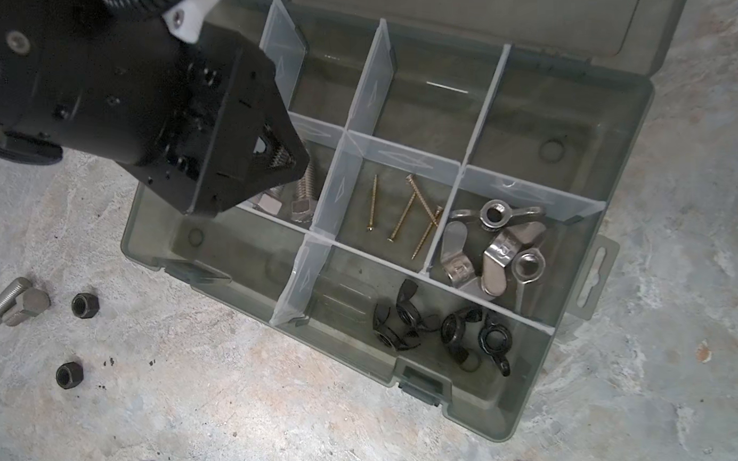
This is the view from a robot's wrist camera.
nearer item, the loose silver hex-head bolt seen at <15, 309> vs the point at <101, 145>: The point at <101, 145>.
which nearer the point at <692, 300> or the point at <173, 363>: The point at <692, 300>.
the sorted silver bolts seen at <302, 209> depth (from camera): 0.28 meters.
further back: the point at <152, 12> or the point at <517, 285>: The point at <517, 285>.
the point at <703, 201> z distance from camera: 0.24 meters.
